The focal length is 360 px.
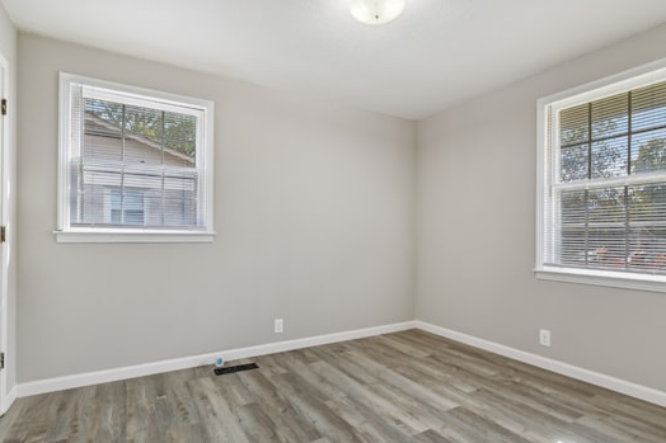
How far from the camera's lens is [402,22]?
2.58m

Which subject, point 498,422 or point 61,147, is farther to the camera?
point 61,147

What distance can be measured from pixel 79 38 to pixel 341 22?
198 cm

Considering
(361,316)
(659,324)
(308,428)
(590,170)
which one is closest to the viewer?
(308,428)

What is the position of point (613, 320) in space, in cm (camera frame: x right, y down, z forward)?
(214, 76, 274)

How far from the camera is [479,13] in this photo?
248cm

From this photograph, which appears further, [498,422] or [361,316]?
[361,316]

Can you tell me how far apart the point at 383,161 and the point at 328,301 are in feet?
5.86

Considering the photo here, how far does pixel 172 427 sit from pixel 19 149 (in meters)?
2.23

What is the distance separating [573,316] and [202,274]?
320 cm

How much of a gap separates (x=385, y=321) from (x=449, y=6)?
10.6ft

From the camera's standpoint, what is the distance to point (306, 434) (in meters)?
2.06

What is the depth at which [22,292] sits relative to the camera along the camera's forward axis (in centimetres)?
258

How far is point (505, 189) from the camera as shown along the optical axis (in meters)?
3.61

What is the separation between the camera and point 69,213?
279 cm

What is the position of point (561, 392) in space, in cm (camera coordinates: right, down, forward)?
(171, 129, 266)

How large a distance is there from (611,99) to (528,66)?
2.31ft

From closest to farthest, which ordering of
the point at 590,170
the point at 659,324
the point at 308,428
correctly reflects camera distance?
the point at 308,428 < the point at 659,324 < the point at 590,170

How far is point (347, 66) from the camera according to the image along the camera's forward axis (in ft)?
10.6

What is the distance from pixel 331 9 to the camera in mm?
2429

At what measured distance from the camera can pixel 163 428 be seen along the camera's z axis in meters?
2.12

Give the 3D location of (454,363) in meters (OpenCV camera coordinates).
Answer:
(1.11, 1.31, 3.27)

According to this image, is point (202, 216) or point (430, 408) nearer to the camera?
point (430, 408)
